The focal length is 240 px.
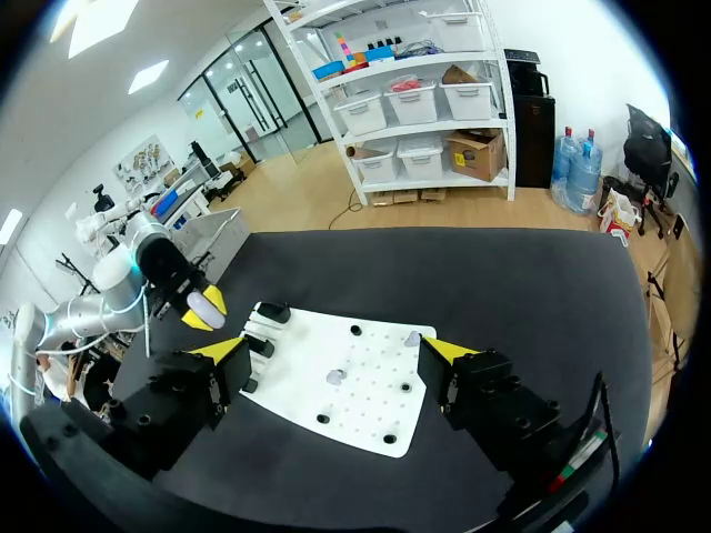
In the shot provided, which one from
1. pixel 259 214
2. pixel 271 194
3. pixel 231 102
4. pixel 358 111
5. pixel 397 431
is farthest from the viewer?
pixel 231 102

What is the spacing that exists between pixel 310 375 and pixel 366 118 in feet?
4.628

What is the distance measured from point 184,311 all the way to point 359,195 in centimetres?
167.5

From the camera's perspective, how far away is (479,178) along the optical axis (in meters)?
1.281

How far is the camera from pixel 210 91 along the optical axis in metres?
2.985

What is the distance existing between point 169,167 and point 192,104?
1.366m

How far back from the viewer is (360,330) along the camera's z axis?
0.285m

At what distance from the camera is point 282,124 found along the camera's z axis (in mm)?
3131

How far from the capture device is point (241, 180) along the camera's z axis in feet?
11.960

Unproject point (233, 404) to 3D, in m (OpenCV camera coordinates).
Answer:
(-0.163, 0.220, 0.277)

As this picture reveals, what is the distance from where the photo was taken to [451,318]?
10.24 inches

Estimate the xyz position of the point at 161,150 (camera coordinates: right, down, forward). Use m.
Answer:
(-3.440, -2.078, 3.133)

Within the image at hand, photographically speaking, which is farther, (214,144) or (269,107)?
(214,144)

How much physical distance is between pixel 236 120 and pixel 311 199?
2.845 m

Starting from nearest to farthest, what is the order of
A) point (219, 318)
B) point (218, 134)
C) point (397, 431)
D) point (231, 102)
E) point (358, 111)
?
point (397, 431) → point (219, 318) → point (358, 111) → point (231, 102) → point (218, 134)

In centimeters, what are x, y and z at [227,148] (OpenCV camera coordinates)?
(-231.2, -223.9, 395.3)

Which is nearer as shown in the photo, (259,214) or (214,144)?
(259,214)

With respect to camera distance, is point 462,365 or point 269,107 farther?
point 269,107

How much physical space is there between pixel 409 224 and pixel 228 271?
1.245 m

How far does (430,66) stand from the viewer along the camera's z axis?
1.133 metres

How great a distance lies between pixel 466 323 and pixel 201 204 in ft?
6.537

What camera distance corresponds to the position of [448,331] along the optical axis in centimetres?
25.1

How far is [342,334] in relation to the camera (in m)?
0.297
